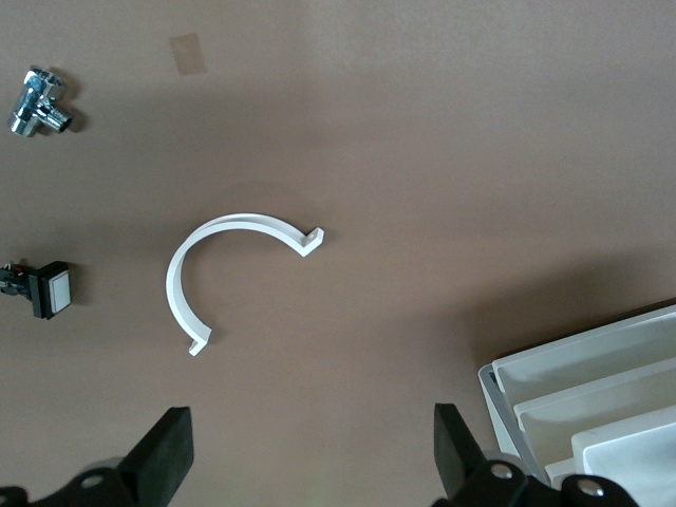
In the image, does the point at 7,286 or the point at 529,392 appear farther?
the point at 529,392

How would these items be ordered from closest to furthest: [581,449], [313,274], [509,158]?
[581,449] < [509,158] < [313,274]

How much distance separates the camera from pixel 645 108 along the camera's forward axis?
1.233ft

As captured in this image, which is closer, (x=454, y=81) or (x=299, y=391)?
(x=454, y=81)

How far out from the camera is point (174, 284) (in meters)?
0.414

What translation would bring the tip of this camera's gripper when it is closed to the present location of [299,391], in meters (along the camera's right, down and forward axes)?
(-0.041, 0.101, 0.338)

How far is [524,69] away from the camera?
1.168 ft

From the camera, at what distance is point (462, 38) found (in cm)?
34.3

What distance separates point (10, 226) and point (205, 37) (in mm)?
265

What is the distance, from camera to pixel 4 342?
1.476 feet

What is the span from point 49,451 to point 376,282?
47.8 centimetres

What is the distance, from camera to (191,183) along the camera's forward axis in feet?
1.260

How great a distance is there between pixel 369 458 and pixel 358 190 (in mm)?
381

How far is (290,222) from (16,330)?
1.078 feet

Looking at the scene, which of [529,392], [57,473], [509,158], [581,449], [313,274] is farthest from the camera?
[57,473]

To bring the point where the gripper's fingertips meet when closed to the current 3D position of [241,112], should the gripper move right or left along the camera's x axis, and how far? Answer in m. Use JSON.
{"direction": "left", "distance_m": 0.078}

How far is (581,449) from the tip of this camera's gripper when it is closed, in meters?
0.240

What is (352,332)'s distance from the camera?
468 millimetres

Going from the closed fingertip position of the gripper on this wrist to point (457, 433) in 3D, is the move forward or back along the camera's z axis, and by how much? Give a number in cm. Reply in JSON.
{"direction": "back", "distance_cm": 3.9}

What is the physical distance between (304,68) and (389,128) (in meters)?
0.090

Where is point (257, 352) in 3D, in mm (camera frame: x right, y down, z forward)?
(-97, 109, 473)

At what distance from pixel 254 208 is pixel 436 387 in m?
0.314

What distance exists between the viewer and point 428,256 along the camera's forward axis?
0.431 m

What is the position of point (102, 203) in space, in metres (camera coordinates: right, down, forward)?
(-0.227, -0.052, 0.388)

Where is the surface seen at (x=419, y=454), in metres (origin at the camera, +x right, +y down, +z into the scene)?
(0.109, 0.272, 0.564)

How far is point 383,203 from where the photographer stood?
0.403 metres

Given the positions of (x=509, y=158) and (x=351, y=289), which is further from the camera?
(x=351, y=289)
